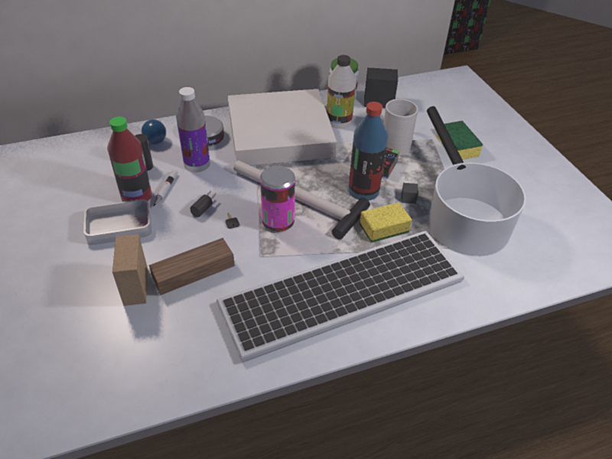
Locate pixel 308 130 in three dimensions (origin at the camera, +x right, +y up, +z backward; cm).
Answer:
(0.6, 22.6, -130.4)

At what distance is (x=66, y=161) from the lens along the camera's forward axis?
4.193 ft

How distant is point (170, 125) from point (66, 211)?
347 millimetres

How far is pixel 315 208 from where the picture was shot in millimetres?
1187

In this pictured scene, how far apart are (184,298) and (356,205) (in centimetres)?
38.9

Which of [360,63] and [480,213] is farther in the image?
[360,63]

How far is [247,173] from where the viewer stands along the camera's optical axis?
1235 millimetres

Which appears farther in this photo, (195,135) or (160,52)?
(160,52)

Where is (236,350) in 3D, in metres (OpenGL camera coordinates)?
(-0.115, -0.201, -0.944)

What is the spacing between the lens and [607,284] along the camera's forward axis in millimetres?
1063

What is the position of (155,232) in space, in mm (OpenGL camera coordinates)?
(-298, -7, -1129)

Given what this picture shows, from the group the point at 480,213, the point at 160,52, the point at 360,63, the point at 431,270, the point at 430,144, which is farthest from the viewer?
the point at 360,63

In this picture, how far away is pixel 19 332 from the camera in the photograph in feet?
3.147

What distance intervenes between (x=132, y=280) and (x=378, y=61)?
1058 millimetres

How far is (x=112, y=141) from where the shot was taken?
108.6 cm

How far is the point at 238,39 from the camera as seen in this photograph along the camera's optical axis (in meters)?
1.488

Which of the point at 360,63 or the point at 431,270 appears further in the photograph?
the point at 360,63

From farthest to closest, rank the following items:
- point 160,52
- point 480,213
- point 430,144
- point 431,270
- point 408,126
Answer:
point 160,52 > point 430,144 > point 408,126 > point 480,213 > point 431,270

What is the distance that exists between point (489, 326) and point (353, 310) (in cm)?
24.2

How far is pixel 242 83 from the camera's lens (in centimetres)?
158.2

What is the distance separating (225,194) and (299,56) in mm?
571

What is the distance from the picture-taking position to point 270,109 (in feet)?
4.460

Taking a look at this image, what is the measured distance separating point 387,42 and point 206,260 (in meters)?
0.952
